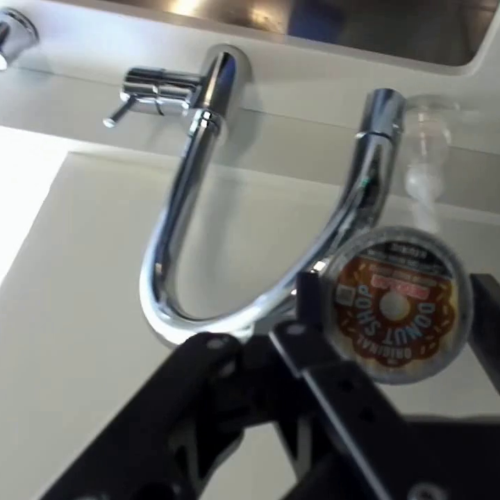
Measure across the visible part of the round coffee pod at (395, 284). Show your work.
Actual size: about 5.0 cm
Edges: (391, 225), (402, 384)
Apparent size = sqrt((402 - 391)^2 + (384 - 225)^2) = 159 px
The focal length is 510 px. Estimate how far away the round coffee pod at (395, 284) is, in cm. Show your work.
Distance from the camera = focal length * actual size / apparent size = 510 * 5.0 / 159 = 16.0 cm
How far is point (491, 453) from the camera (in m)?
0.088
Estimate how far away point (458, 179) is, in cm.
63.6
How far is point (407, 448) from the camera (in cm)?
7.7
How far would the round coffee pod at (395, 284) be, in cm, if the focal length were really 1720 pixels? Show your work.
Distance from the camera = focal length * actual size / apparent size = 1720 * 5.0 / 159 = 54.1 cm
